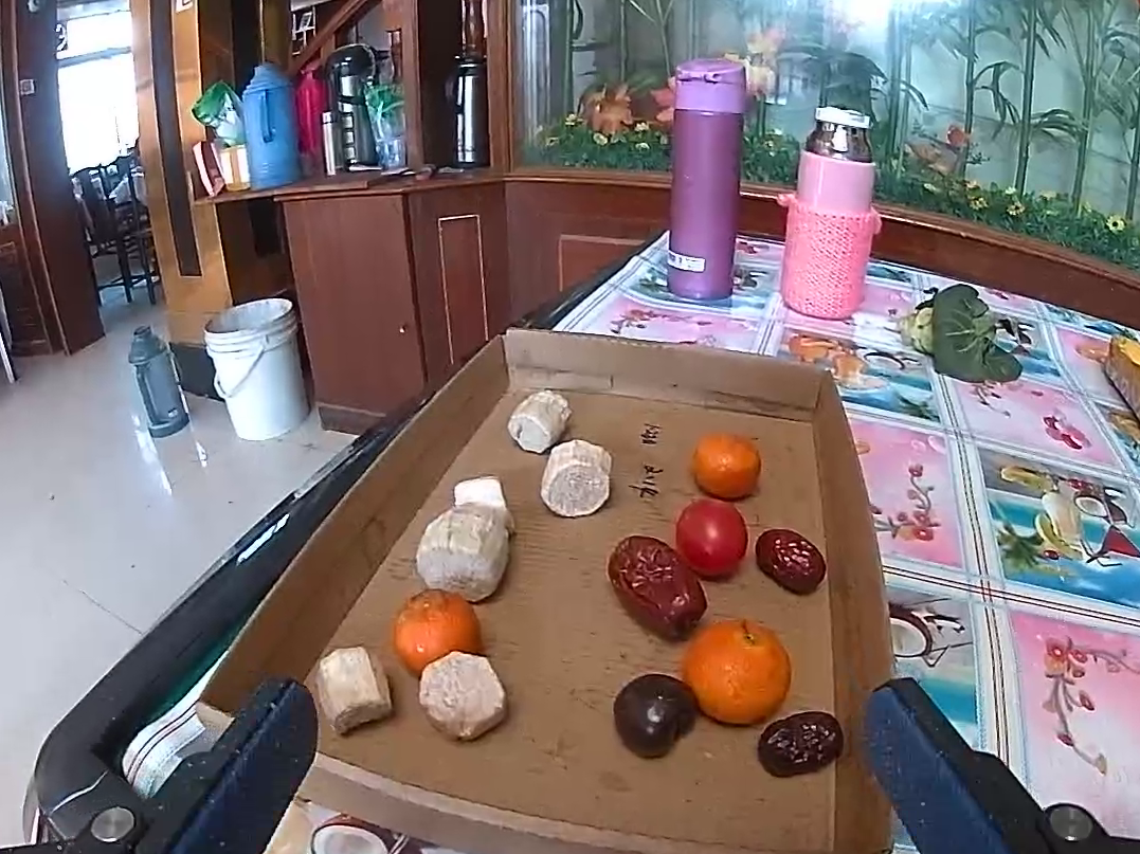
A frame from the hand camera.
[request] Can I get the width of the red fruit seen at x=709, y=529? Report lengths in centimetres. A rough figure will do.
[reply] My estimate is 3 centimetres.
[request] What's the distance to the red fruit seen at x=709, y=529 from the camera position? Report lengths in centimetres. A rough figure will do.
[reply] It's about 26 centimetres away.
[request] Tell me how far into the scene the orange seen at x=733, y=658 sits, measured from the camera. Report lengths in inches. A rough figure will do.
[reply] I'd estimate 8 inches.
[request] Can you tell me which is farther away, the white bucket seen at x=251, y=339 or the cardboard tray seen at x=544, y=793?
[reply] Probably the white bucket.
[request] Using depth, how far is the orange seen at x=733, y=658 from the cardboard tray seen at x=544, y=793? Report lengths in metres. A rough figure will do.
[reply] Roughly 0.07 metres in a straight line.
